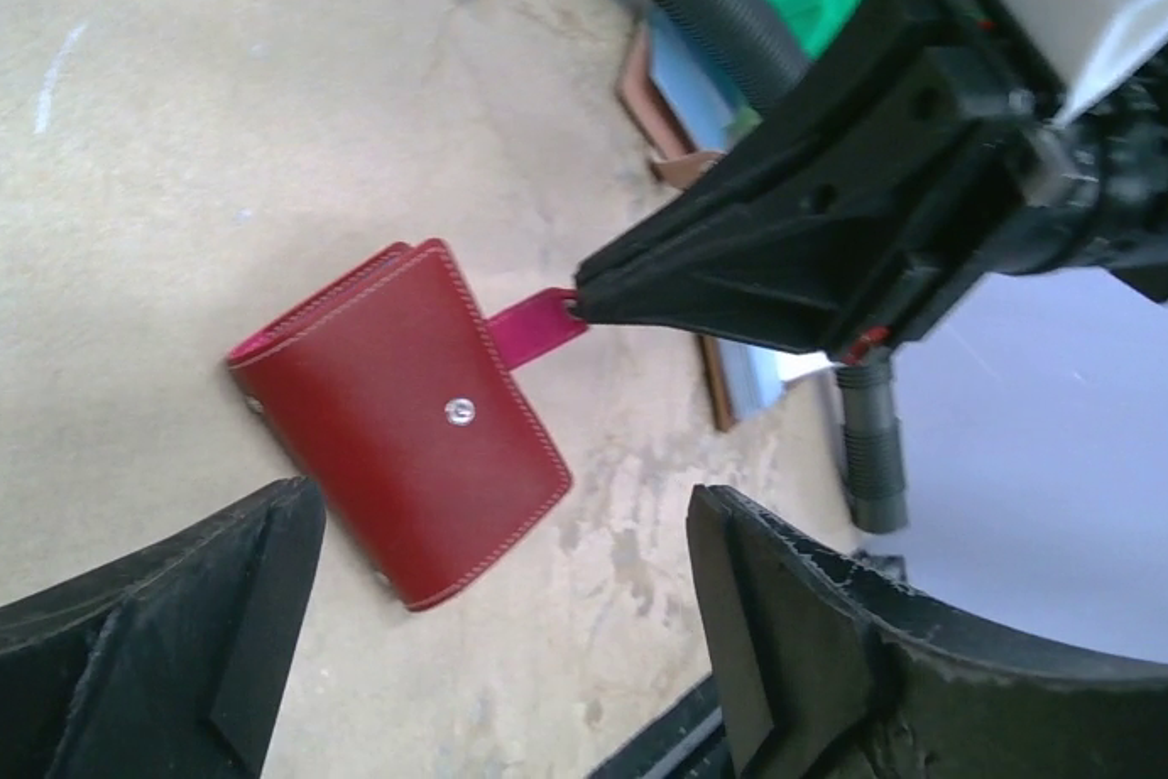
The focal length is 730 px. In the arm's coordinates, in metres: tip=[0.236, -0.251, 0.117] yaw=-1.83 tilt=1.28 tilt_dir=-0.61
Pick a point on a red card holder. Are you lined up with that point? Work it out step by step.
Red card holder: pixel (374, 377)
Spot straight below the gripper: (242, 523)
Gap right in the image ≈ 0.019 m
Gap up in the image ≈ 0.043 m
Image right, in the arm's axes = (cos(yaw), sin(yaw)) = (cos(-1.83), sin(-1.83)) = (-0.256, -0.967)
Image up, in the arm's axes = (-sin(yaw), cos(yaw)) = (0.967, -0.256)
Move = gap right · image right + gap up · image up = 0.019 · (-0.256, -0.967) + 0.043 · (0.967, -0.256) = (0.037, -0.029) m
New position = tip + move = (0.236, -0.251) + (0.037, -0.029) = (0.273, -0.280) m
Length of the move = √(0.037² + (-0.029)²) = 0.047 m
Lined up (within 0.02 m)? 0.047 ≥ 0.02, so no
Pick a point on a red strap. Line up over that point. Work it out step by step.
Red strap: pixel (538, 323)
Spot straight below the gripper: (242, 523)
Gap right in the image ≈ 0.067 m
Gap up in the image ≈ 0.068 m
Image right, in the arm's axes = (cos(yaw), sin(yaw)) = (cos(-1.83), sin(-1.83)) = (-0.256, -0.967)
Image up, in the arm's axes = (-sin(yaw), cos(yaw)) = (0.967, -0.256)
Move = gap right · image right + gap up · image up = 0.067 · (-0.256, -0.967) + 0.068 · (0.967, -0.256) = (0.049, -0.082) m
New position = tip + move = (0.236, -0.251) + (0.049, -0.082) = (0.285, -0.333) m
Length of the move = √(0.049² + (-0.082)²) = 0.096 m
Lined up before the move (within 0.02 m)? 0.096 ≥ 0.02, so no
